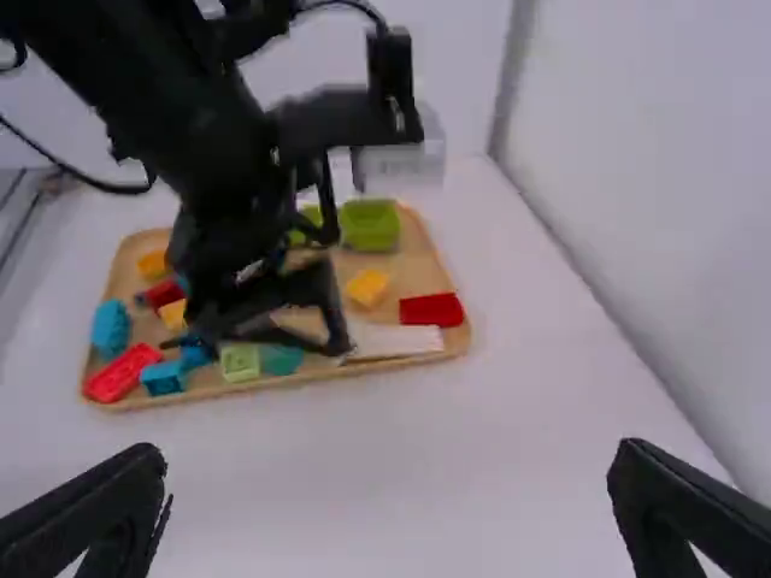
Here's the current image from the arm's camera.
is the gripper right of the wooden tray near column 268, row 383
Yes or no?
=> yes
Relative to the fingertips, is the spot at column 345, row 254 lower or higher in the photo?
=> higher
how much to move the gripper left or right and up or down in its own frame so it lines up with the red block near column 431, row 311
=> 45 millimetres to the right and 161 millimetres down
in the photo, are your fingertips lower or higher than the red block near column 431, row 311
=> lower
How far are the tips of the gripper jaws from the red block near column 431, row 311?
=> 407 millimetres
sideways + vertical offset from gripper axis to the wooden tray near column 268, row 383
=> 113 millimetres to the left and 194 millimetres down
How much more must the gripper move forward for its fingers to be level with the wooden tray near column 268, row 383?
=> 290 millimetres
